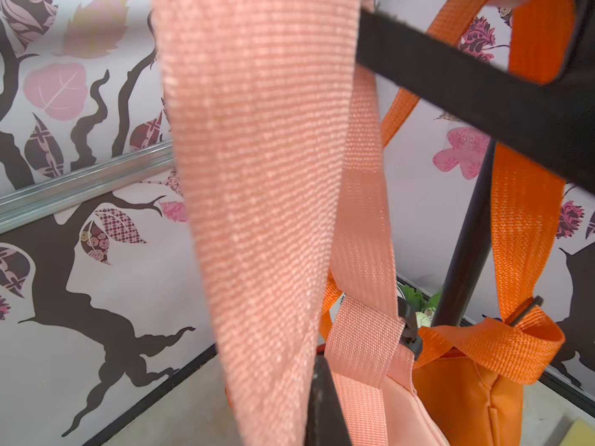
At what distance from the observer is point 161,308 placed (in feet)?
1.763

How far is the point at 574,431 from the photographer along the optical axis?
468 millimetres

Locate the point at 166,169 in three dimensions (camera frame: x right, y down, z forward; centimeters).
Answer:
(-20.6, -7.9, 44.2)

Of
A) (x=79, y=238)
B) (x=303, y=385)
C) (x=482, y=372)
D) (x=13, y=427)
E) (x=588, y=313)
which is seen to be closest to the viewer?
(x=303, y=385)

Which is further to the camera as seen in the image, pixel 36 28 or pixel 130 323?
pixel 130 323

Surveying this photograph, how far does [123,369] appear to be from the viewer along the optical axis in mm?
525

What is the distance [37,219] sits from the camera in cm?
35.7

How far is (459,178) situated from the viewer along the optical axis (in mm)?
586

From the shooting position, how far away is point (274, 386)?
0.189 feet

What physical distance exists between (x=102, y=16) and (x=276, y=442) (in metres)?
0.430

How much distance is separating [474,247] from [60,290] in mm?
519

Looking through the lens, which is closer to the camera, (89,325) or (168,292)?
(89,325)

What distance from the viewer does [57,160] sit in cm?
34.4

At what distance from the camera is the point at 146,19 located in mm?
349

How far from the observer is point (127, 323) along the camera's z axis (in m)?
0.501

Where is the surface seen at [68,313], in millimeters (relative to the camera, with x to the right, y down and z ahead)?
(-347, 128, 428)

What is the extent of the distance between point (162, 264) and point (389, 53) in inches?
20.71

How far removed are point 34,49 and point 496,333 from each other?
0.477m

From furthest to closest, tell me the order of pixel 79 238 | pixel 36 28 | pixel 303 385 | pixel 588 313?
pixel 588 313, pixel 79 238, pixel 36 28, pixel 303 385

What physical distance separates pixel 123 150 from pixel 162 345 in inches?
14.65

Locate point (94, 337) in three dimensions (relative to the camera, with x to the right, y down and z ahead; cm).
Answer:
(-33.6, 17.8, 46.8)

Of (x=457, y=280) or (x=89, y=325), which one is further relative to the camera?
(x=89, y=325)

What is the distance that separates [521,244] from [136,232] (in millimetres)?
482
